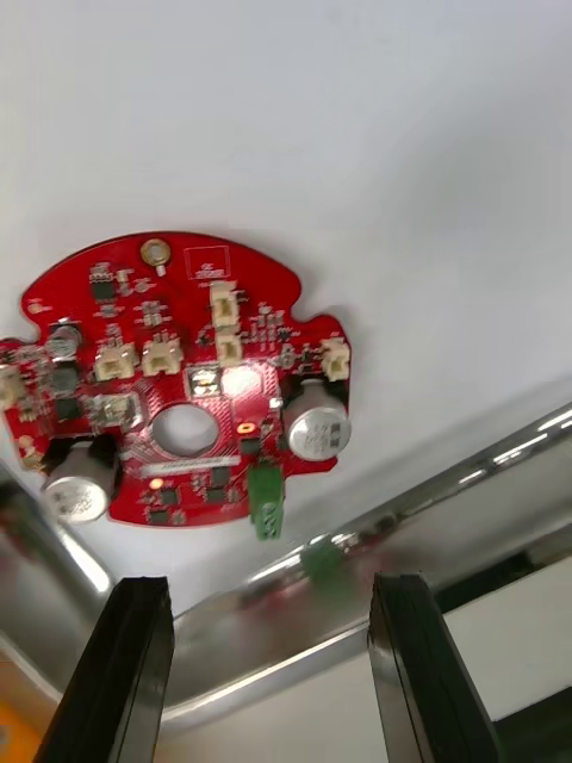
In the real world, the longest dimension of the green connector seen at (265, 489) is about 21 mm.
